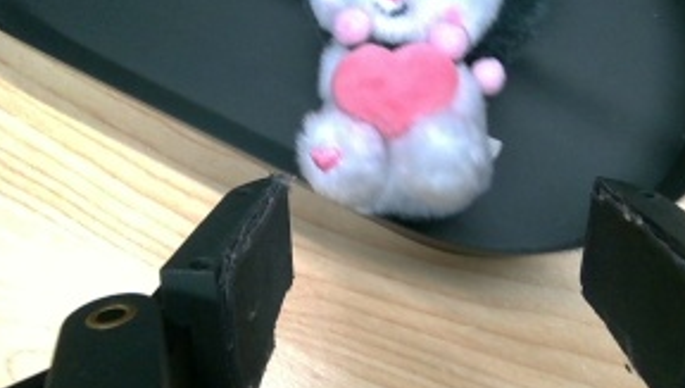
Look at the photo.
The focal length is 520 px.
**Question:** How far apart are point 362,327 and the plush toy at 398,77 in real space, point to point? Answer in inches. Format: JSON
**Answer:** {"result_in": 3.2}

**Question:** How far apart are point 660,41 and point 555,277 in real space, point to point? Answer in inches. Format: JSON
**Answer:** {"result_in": 3.6}

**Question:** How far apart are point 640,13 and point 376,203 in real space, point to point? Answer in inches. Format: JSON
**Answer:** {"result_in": 4.8}

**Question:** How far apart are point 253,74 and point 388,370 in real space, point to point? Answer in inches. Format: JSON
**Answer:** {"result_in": 4.4}

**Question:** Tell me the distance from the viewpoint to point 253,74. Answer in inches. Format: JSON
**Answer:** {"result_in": 7.3}

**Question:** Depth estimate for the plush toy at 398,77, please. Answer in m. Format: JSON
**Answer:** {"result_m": 0.135}

